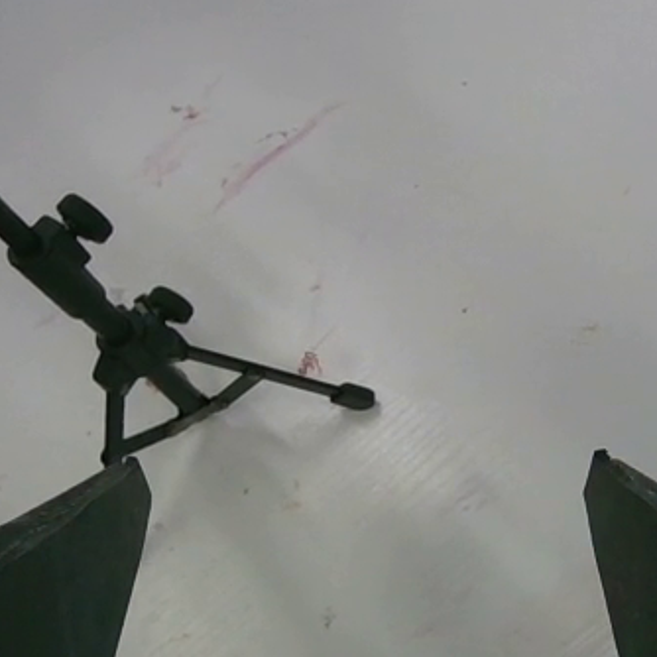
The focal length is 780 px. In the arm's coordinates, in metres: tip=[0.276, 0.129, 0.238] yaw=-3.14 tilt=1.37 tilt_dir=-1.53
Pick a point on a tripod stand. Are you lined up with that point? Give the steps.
Tripod stand: at (140, 343)
Going straight down, the gripper lands at: (478, 655)
Gap right in the picture ≈ -0.133 m
Gap up in the picture ≈ 0.121 m
Picture right, in the arm's axes = (cos(yaw), sin(yaw)) = (cos(-3.14), sin(-3.14)) = (-1.000, -0.002)
Picture up, in the arm's axes = (-sin(yaw), cos(yaw)) = (0.002, -1.000)
Move = gap right × picture right + gap up × picture up = -0.133 × (-1.000, -0.002) + 0.121 × (0.002, -1.000) = (0.133, -0.121) m
Target = tip + move = (0.276, 0.129) + (0.133, -0.121) = (0.409, 0.008) m
Length of the move = √(0.133² + (-0.121)²) = 0.180 m
Lined up (within 0.02 m)? 0.180 ≥ 0.02, so no
